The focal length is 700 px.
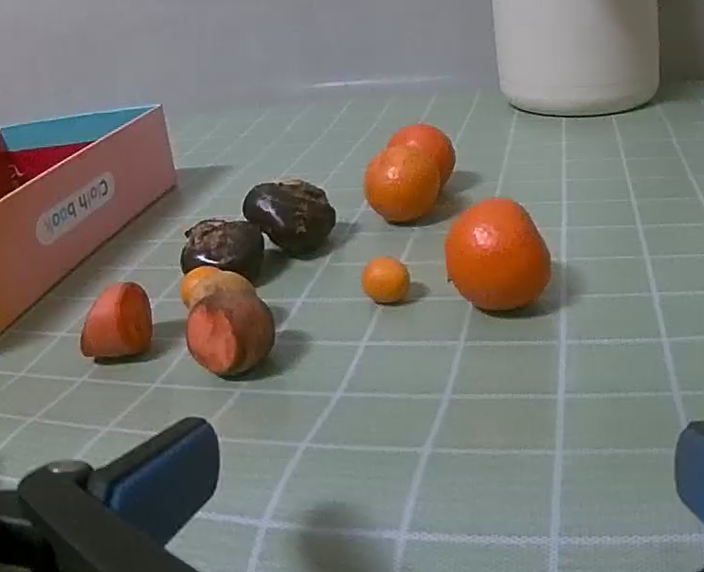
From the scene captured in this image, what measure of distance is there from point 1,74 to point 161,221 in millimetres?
570

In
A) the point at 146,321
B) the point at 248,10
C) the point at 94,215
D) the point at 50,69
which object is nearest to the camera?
the point at 146,321

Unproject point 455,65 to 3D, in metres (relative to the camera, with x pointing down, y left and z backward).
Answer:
(-0.214, -0.097, -0.658)

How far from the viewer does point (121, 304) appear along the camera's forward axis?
0.283 m

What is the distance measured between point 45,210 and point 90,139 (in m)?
0.163

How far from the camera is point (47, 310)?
352 mm

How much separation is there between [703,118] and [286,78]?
0.423 metres

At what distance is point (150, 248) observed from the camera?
40.7 centimetres

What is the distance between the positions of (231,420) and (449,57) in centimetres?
51.2

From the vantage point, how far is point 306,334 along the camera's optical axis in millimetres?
291

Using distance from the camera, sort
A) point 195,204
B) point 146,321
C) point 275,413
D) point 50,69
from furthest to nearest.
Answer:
point 50,69 > point 195,204 > point 146,321 > point 275,413

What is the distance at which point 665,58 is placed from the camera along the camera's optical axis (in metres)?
0.588

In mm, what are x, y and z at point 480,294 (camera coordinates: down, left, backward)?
(3, -49, -267)

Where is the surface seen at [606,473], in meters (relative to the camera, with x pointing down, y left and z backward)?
(0.052, -0.069, -0.181)

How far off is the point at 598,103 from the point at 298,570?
437 millimetres

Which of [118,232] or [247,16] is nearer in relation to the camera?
[118,232]

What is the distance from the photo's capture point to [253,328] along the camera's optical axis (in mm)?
259

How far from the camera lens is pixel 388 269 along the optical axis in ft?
0.971

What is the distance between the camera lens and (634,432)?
0.643ft

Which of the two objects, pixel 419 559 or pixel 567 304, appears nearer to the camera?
pixel 419 559

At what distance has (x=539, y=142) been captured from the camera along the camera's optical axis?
1.549ft

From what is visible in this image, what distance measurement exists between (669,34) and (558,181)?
0.301 metres

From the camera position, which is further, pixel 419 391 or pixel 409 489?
pixel 419 391
